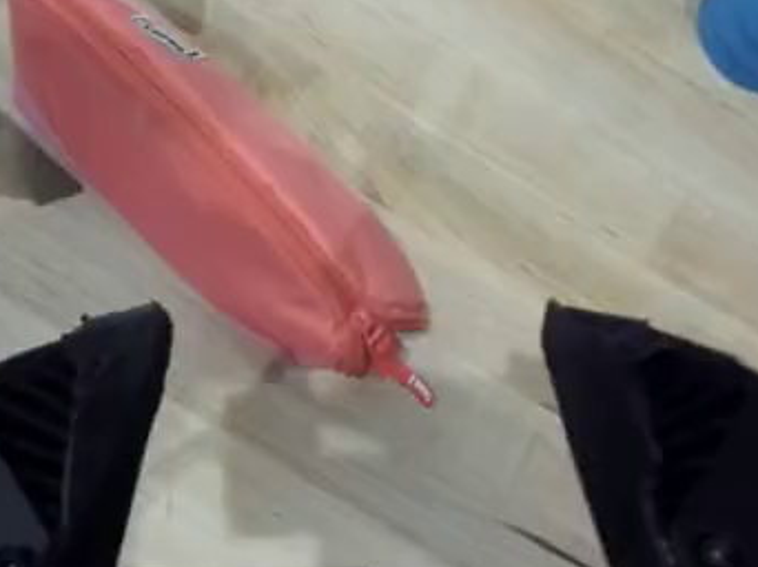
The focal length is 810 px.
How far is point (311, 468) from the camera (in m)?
0.396
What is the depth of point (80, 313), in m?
0.395
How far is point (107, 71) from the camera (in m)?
0.321
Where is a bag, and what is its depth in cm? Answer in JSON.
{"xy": [169, 138], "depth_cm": 32.2}
